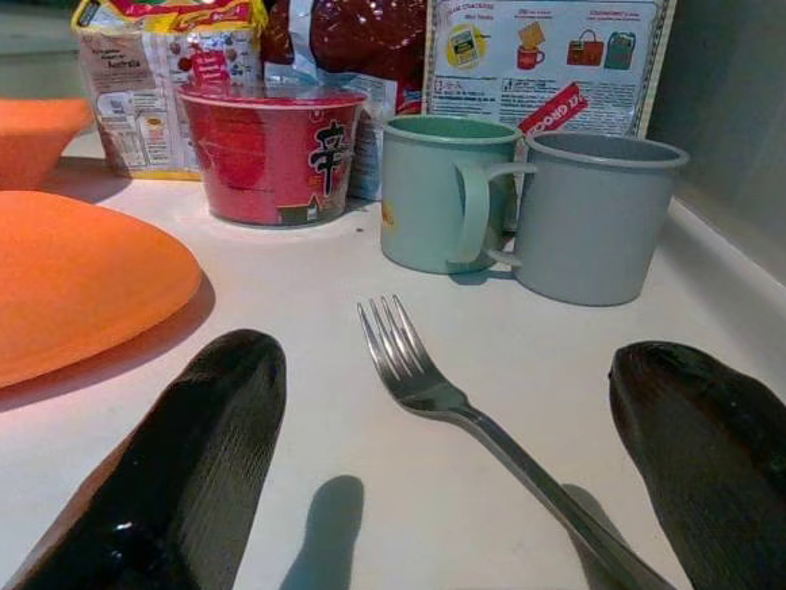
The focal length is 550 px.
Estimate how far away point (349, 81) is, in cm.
43.8
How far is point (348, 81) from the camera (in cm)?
43.8
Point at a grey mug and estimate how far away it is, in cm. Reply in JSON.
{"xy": [590, 215], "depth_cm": 28.7}
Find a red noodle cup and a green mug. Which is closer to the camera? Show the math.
Red noodle cup: pixel (272, 150), depth ≈ 36.3 cm
Green mug: pixel (434, 192), depth ≈ 31.3 cm
Comparison: 31.3 < 36.3
Closer: green mug
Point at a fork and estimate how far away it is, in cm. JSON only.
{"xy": [438, 394], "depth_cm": 22.4}
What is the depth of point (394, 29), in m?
0.412
